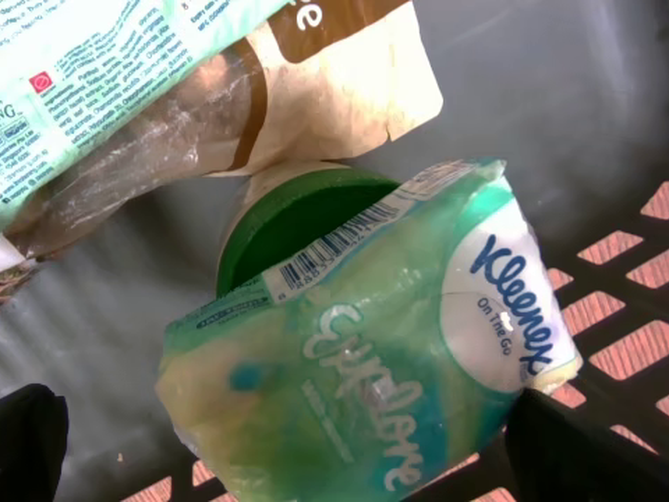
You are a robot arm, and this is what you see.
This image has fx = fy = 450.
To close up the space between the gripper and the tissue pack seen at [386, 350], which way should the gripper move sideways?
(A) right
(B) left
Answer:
A
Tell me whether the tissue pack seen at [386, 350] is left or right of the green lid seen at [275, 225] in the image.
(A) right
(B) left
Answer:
A
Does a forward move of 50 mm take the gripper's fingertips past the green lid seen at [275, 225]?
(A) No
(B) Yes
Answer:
B
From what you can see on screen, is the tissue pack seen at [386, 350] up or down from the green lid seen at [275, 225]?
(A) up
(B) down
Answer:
B
